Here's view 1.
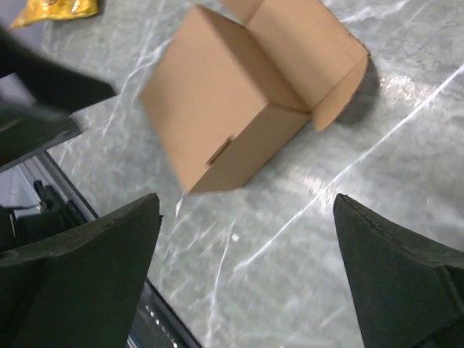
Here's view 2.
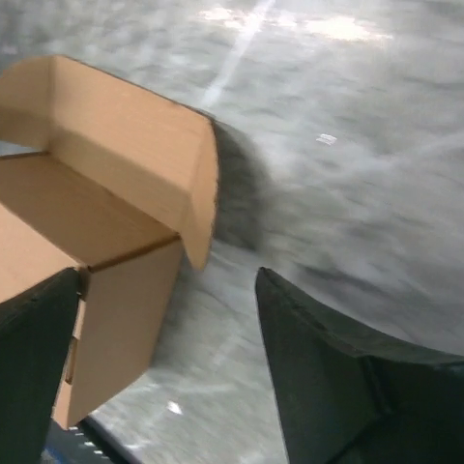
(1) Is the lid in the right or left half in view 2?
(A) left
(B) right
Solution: A
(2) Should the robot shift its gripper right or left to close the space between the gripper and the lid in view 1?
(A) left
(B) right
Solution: B
